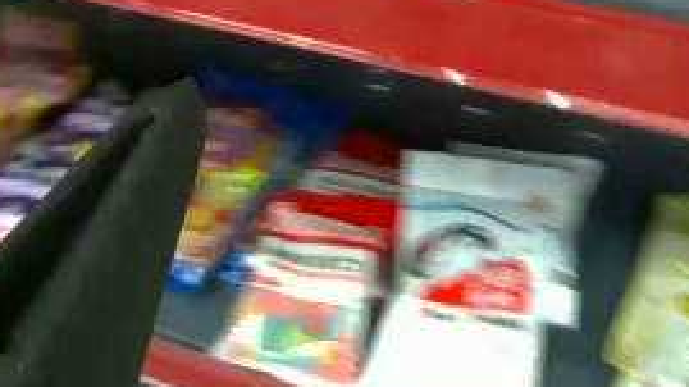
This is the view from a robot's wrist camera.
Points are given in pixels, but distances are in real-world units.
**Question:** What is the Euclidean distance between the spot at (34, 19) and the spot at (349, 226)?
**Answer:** Looks like 0.505m.

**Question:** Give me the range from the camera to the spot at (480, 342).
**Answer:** Around 0.660m.

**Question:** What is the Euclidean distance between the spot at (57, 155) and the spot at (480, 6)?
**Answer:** They're about 0.662m apart.

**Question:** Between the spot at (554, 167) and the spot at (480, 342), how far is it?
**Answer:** Just about 0.172m.

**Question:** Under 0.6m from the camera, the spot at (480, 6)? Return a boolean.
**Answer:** true

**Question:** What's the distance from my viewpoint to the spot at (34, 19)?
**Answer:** The spot at (34, 19) sits about 1.010m away.

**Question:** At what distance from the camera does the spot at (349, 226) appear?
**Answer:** 0.736m.

